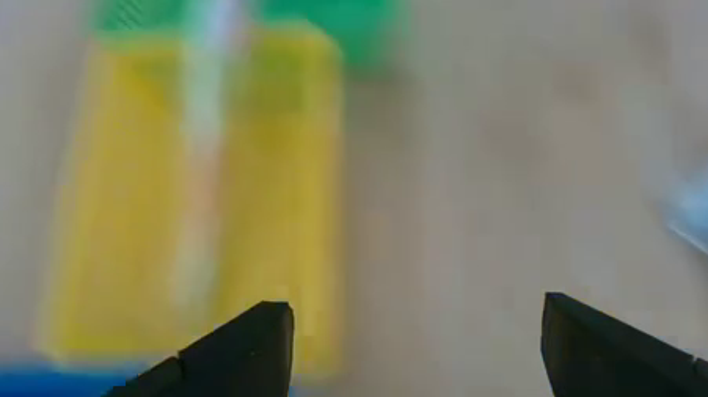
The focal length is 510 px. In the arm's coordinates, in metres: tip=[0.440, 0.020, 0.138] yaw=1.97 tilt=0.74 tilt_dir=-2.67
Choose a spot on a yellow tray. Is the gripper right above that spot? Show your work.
Yellow tray: at (110, 317)
Spot straight below the gripper: (411, 376)
Offset right in the image ≈ -0.135 m
Offset up in the image ≈ 0.023 m
Image right, in the arm's axes = (cos(yaw), sin(yaw)) = (cos(1.97), sin(1.97)) = (-0.389, 0.921)
Image up, in the arm's axes = (-sin(yaw), cos(yaw)) = (-0.921, -0.389)
Move = offset right × image right + offset up × image up = -0.135 × (-0.389, 0.921) + 0.023 × (-0.921, -0.389) = (0.031, -0.133) m
Goal = tip + move = (0.440, 0.020) + (0.031, -0.133) = (0.471, -0.113) m
Distance to move = √(0.031² + (-0.133)²) = 0.137 m
Lined up (within 0.02 m)? 0.137 ≥ 0.02, so no
